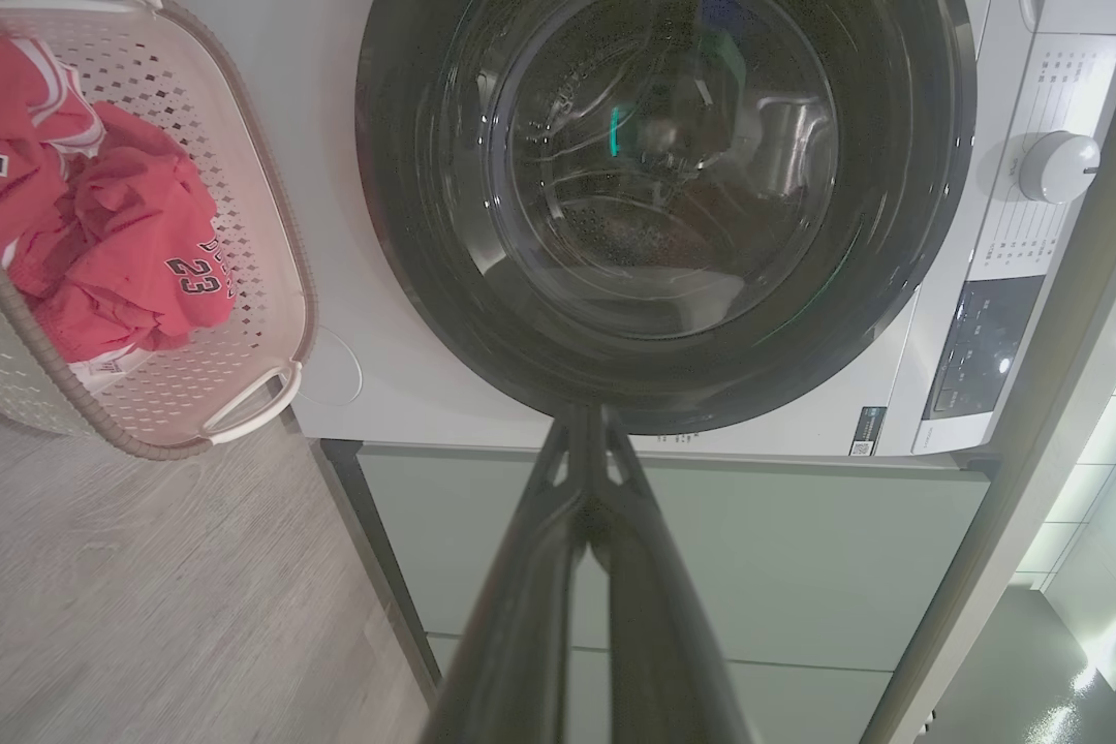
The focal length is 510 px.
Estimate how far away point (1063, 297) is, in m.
0.50
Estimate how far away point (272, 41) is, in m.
0.42
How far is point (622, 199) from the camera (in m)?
0.49
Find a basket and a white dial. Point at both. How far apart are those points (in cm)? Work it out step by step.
Basket: at (150, 60), depth ≈ 36.8 cm
White dial: at (1059, 166), depth ≈ 40.1 cm
Gap across the image ≈ 73.0 cm
Depth gap = 40.1 - 36.8 = 3.3 cm
Total distance = √(gap across the image² + depth gap²) = √(73.0² + 3.3²) = 73.1 cm
